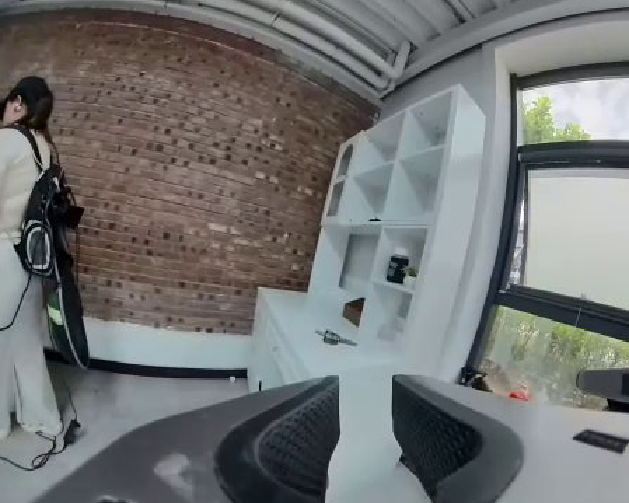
sensor-to-surface at [411, 258] distance:
0.96 m
the surface at [285, 250] distance from viewpoint:
1.57 m
sensor-to-surface at [500, 248] distance:
0.82 m
